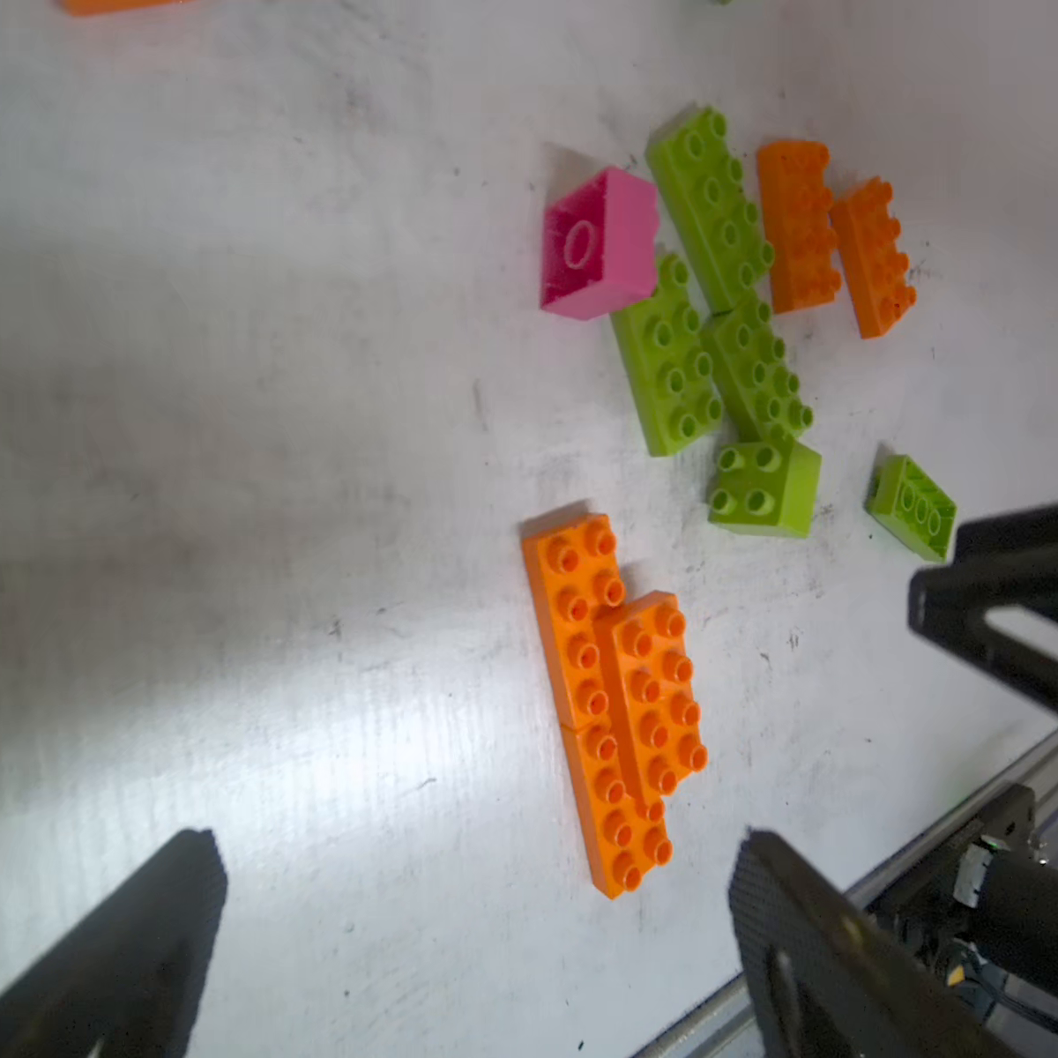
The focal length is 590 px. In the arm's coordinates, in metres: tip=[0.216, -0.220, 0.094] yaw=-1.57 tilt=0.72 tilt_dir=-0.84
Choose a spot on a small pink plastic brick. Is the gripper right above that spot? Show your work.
Small pink plastic brick: at (601, 226)
Spot straight below the gripper: (319, 720)
Error right in the image ~ 0.076 m
Error up in the image ~ 0.133 m
Image right, in the arm's axes = (cos(yaw), sin(yaw)) = (cos(-1.57), sin(-1.57)) = (0.001, -1.000)
Image up, in the arm's axes = (-sin(yaw), cos(yaw)) = (1.000, 0.001)
Move = error right * image right + error up * image up = 0.076 * (0.001, -1.000) + 0.133 * (1.000, 0.001) = (0.133, -0.076) m
Goal = tip + move = (0.216, -0.220) + (0.133, -0.076) = (0.349, -0.296) m
Distance to move = sqrt(0.133**2 + (-0.076)**2) = 0.153 m
Lined up (within 0.02 m)? 0.153 >= 0.02, so no
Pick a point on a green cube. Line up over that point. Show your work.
Green cube: at (689, 160)
Spot straight below the gripper: (319, 720)
Error right in the image ~ 0.127 m
Error up in the image ~ 0.170 m
Image right, in the arm's axes = (cos(yaw), sin(yaw)) = (cos(-1.57), sin(-1.57)) = (0.001, -1.000)
Image up, in the arm's axes = (-sin(yaw), cos(yaw)) = (1.000, 0.001)
Move = error right * image right + error up * image up = 0.127 * (0.001, -1.000) + 0.170 * (1.000, 0.001) = (0.170, -0.127) m
Goal = tip + move = (0.216, -0.220) + (0.170, -0.127) = (0.386, -0.347) m
Distance to move = sqrt(0.170**2 + (-0.127)**2) = 0.212 m
Lined up to begin with (within 0.02 m)? 0.212 >= 0.02, so no
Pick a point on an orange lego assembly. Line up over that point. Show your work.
Orange lego assembly: at (872, 258)
Spot straight below the gripper: (319, 720)
Error right in the image ~ 0.259 m
Error up in the image ~ 0.166 m
Image right, in the arm's axes = (cos(yaw), sin(yaw)) = (cos(-1.57), sin(-1.57)) = (0.001, -1.000)
Image up, in the arm's axes = (-sin(yaw), cos(yaw)) = (1.000, 0.001)
Move = error right * image right + error up * image up = 0.259 * (0.001, -1.000) + 0.166 * (1.000, 0.001) = (0.166, -0.259) m
Goal = tip + move = (0.216, -0.220) + (0.166, -0.259) = (0.382, -0.479) m
Distance to move = sqrt(0.166**2 + (-0.259)**2) = 0.308 m
Lined up to begin with (within 0.02 m)? 0.308 >= 0.02, so no
